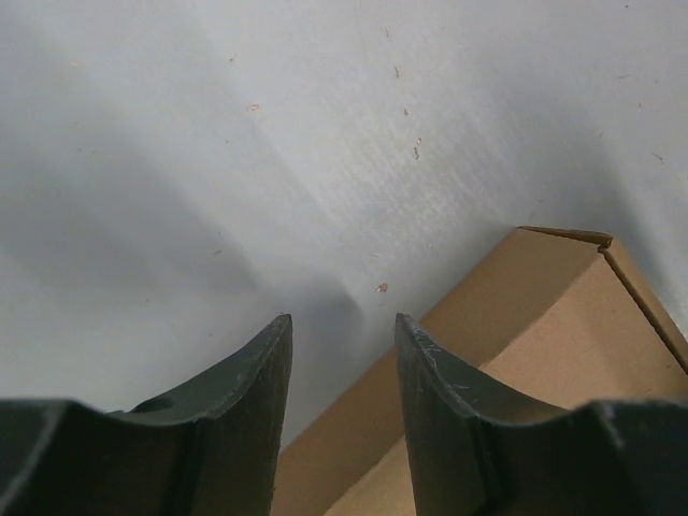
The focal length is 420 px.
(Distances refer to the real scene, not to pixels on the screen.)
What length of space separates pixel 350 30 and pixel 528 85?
7.7cm

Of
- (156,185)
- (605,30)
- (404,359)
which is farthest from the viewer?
(605,30)

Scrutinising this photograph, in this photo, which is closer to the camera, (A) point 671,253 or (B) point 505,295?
(B) point 505,295

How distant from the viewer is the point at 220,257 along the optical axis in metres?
0.16

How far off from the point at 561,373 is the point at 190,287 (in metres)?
0.13

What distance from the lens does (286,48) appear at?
0.15 meters

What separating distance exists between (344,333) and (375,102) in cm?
9.4

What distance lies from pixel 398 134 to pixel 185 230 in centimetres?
9.0

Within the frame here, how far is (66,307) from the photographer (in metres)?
0.15

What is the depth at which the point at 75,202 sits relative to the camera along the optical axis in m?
0.14

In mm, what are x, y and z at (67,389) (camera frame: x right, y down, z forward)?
(-105, 45, 154)

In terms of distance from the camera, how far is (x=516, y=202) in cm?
17.9

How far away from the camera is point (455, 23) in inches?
6.27

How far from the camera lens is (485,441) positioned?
55 mm

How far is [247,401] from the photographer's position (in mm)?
84

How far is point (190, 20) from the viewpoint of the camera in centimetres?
14.0

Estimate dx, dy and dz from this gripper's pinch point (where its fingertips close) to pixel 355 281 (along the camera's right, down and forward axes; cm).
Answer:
(0.5, -1.2, 2.3)

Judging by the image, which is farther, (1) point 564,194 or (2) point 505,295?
(1) point 564,194

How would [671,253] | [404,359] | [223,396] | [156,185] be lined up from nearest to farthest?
[223,396]
[404,359]
[156,185]
[671,253]

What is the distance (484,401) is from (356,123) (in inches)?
4.67

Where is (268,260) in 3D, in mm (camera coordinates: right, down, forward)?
(-31, -2, 163)

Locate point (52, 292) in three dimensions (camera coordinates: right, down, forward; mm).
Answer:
(-105, 9, 147)

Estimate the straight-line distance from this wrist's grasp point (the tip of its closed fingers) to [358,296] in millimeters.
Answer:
25

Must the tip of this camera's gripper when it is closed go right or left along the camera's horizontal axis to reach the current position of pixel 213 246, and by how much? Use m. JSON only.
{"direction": "left", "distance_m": 0.049}

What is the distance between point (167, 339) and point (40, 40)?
108 millimetres

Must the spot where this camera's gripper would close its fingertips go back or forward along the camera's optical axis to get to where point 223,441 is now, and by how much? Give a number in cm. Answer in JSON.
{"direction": "back", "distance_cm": 8.2}
